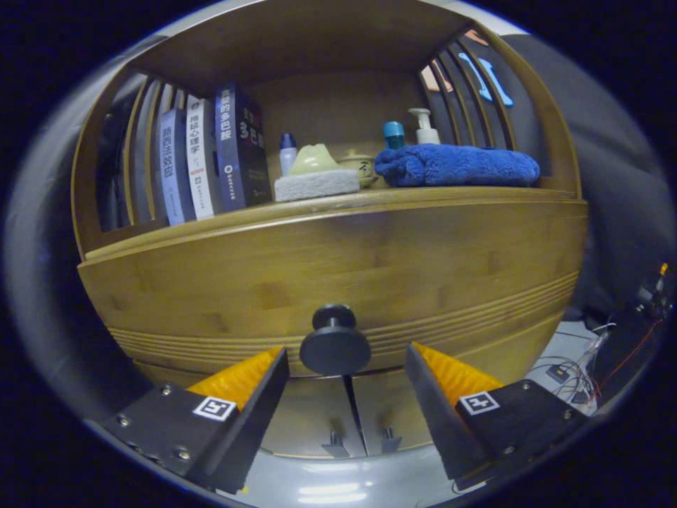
For the round black knob at (333, 362) versus the blue towel, closer to the camera is the round black knob.
The width across the round black knob at (333, 362) works out to 1.3 inches.
